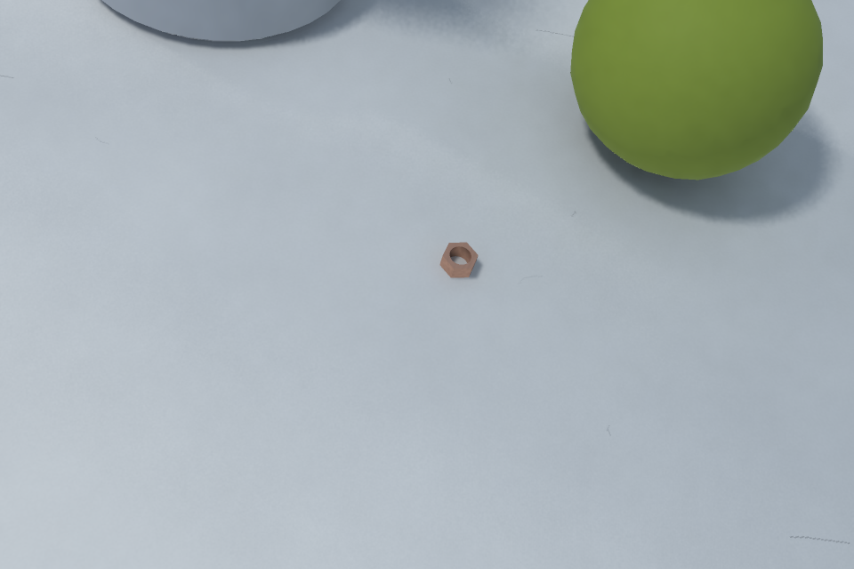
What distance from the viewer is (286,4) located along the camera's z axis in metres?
0.296

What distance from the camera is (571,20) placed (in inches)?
13.47

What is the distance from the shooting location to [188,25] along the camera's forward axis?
0.958ft

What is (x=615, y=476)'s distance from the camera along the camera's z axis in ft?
0.777

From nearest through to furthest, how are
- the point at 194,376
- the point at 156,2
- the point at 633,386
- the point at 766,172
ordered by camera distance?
the point at 194,376 < the point at 633,386 < the point at 156,2 < the point at 766,172

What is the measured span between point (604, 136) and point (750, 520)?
0.405ft

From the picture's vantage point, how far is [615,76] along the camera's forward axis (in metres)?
0.262

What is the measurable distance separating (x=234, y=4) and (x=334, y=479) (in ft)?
0.524

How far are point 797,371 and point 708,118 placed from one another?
0.267 ft

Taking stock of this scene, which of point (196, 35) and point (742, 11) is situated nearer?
point (742, 11)

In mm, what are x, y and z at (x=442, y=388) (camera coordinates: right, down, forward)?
(4, 29, 243)

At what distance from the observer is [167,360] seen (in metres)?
0.234

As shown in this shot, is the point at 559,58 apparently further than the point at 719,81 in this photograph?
Yes

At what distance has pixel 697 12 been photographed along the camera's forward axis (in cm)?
24.8

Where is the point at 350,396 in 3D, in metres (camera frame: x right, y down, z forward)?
(-0.021, 0.030, 0.237)

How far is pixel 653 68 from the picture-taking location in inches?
9.96

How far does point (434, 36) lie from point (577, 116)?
61mm
